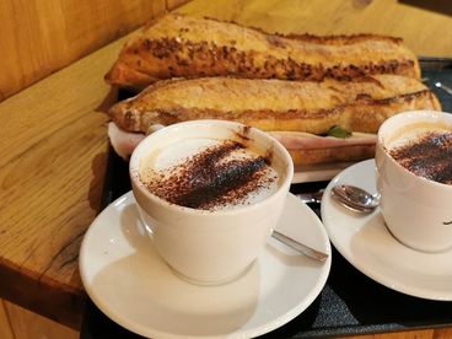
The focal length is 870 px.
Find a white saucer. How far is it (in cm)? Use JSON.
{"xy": [419, 268], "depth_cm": 59.2}
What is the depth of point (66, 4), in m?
0.746
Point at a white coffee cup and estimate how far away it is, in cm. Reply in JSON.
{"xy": [210, 229], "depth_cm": 50.4}
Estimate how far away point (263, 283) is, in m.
0.552
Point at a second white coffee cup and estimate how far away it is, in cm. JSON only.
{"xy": [431, 198], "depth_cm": 56.6}
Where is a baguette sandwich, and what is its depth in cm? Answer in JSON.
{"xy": [278, 112], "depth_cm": 67.7}
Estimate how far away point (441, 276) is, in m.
0.587
